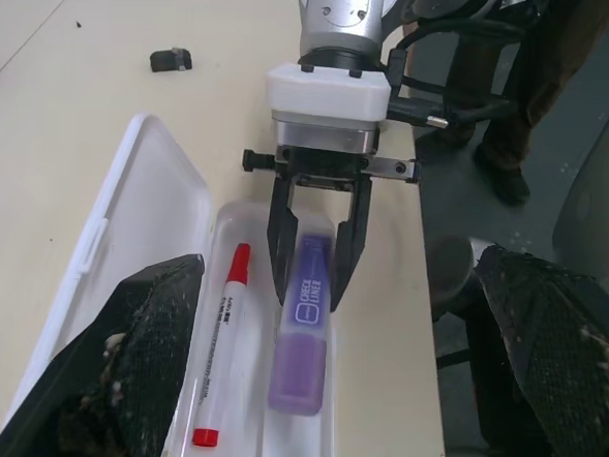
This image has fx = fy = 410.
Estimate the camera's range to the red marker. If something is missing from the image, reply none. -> 246 mm.
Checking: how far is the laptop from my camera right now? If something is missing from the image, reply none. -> none
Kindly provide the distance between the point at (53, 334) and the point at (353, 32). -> 193 mm.
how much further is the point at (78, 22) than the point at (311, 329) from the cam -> 200 mm.
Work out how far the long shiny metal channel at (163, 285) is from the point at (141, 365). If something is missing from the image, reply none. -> none
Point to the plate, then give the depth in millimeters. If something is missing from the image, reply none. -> none
